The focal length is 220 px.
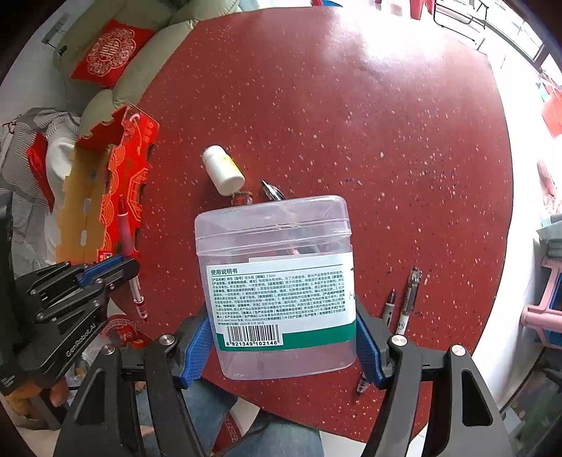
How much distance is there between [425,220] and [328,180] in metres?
0.12

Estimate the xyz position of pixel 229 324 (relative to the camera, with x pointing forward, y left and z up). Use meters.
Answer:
(0.085, 0.022, -0.036)

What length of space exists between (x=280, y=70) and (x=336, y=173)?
21.0cm

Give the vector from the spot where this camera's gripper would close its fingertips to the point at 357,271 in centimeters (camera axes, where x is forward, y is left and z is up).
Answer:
(10.2, -8.3, 0.2)

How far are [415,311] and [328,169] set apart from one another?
199 mm

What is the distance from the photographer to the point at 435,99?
0.21 meters

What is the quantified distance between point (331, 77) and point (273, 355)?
0.34 metres

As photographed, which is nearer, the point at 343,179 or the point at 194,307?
the point at 343,179

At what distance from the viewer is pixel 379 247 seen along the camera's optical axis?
0.742 feet

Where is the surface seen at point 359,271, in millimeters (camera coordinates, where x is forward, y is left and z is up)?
(231, -86, -35)

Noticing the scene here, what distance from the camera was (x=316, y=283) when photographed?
86mm

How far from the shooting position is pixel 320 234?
0.09 metres

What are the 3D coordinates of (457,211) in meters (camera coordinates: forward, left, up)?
(0.201, -0.215, 0.035)

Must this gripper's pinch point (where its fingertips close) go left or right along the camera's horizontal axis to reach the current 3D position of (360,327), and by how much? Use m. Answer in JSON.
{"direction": "right", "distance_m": 0.033}

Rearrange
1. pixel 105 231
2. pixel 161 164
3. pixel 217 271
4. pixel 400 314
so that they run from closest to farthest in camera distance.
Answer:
1. pixel 217 271
2. pixel 400 314
3. pixel 105 231
4. pixel 161 164

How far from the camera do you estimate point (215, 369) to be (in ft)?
0.88

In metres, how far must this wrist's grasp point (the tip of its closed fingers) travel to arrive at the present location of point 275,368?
0.05

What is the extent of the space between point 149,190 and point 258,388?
36.3 centimetres

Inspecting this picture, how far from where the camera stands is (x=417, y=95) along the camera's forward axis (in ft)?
0.71

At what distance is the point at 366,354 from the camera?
0.08 metres

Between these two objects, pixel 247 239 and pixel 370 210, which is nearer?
pixel 247 239

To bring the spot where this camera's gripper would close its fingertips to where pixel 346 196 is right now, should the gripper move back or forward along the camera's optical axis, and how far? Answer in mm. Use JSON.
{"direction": "forward", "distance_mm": 110}

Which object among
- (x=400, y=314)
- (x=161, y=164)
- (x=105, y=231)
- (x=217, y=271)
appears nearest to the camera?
(x=217, y=271)

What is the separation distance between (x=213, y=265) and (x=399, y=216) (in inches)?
8.46

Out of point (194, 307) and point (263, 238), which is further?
point (194, 307)

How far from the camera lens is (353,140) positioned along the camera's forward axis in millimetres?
241

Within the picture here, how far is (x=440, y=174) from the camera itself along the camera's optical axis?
20.9 cm
